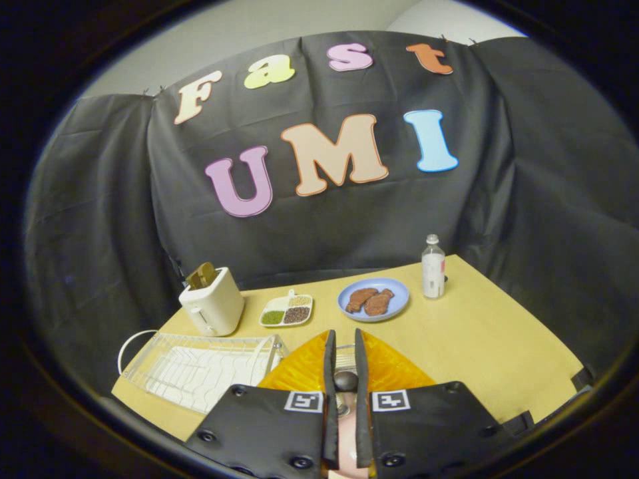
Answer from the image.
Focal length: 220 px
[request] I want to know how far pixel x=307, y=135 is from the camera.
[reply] around 745 millimetres
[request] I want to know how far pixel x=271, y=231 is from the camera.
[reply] around 896 millimetres
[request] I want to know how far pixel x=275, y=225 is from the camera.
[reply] around 884 millimetres
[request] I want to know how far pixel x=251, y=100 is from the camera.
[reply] around 717 millimetres
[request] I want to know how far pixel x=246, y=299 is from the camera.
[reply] around 778 millimetres
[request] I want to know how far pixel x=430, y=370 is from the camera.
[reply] around 297 millimetres
